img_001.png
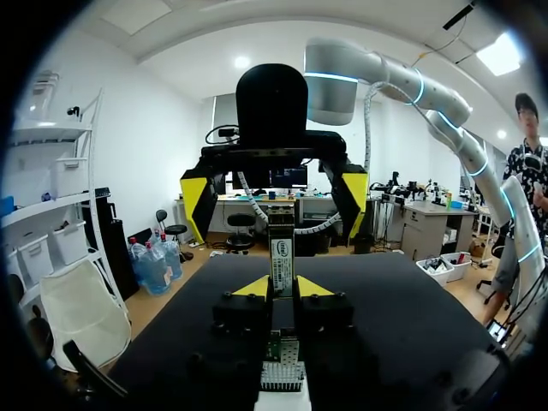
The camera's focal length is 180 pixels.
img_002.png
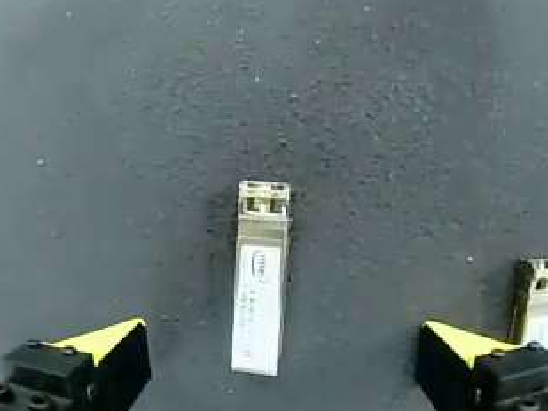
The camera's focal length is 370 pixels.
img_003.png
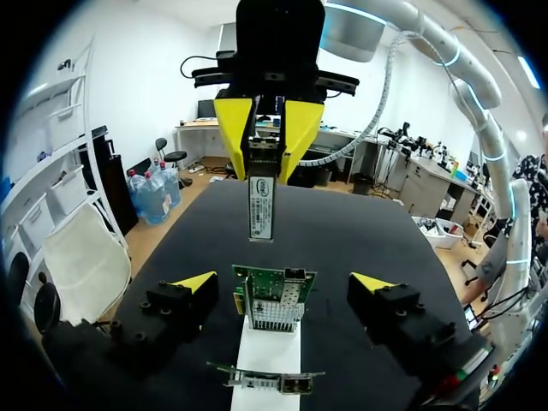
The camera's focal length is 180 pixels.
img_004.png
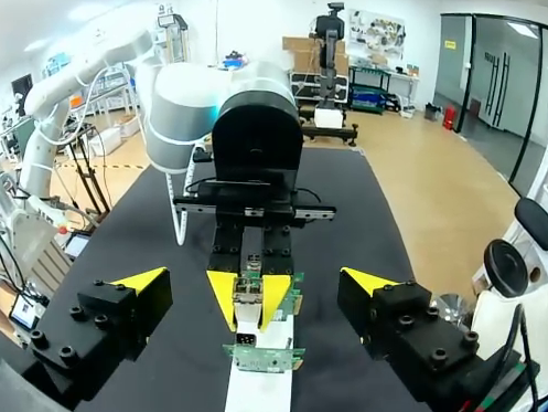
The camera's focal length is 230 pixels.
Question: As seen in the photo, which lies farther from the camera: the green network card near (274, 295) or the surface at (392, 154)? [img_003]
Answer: surface at (392, 154)

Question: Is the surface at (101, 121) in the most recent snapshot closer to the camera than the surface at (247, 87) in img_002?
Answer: No.

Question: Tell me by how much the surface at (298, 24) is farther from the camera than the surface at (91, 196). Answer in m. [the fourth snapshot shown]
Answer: 1.4

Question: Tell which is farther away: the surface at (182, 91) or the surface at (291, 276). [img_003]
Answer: surface at (182, 91)

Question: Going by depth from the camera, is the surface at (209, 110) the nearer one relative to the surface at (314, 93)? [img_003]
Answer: No.

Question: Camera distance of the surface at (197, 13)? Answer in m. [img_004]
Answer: 2.6

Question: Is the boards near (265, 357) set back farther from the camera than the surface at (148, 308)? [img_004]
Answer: Yes.

